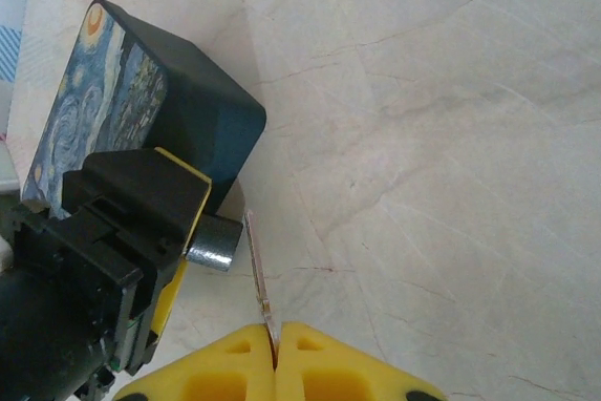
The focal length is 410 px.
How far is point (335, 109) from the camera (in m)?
0.221
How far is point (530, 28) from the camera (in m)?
0.161
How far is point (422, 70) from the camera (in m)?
0.190
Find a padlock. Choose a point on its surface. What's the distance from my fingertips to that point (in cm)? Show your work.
Where the fingertips would meet: pixel (274, 348), depth ≈ 9.3 cm
Padlock: pixel (214, 244), depth ≈ 24.5 cm
Forward = object depth - fingertip depth = 24.5 - 9.3 = 15.2 cm
Right of the fingertips ≈ -3.3 cm
Down from the fingertips ≈ -0.4 cm
Straight-line distance = sqrt(forward^2 + right^2 + down^2) = sqrt(15.2^2 + (-3.3)^2 + (-0.4)^2) = 15.6 cm
